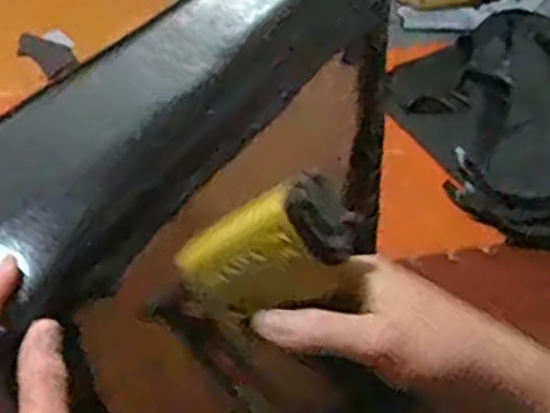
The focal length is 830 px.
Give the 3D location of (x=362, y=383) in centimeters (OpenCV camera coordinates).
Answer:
(5.0, 10.2, 47.8)

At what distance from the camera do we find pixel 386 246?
1231 millimetres

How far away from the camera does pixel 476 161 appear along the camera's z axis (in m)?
1.289

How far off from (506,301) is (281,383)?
78.2cm

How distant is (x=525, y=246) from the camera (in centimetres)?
122.5

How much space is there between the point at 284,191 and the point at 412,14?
1278 millimetres

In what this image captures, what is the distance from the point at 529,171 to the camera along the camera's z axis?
1.297 metres

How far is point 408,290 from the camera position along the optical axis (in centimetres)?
45.9

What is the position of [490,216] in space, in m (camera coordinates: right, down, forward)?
(0.321, 0.015, 1.245)

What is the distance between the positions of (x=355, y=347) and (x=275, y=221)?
0.080m

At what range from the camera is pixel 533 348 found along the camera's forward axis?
1.499 feet

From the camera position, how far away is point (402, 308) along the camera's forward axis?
0.449 metres

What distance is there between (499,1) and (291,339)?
1.359m

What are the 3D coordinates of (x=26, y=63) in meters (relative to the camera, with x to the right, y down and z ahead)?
(-0.422, -0.243, 1.394)

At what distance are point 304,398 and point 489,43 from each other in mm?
1119

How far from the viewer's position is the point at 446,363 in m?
0.443

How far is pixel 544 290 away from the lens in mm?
1207
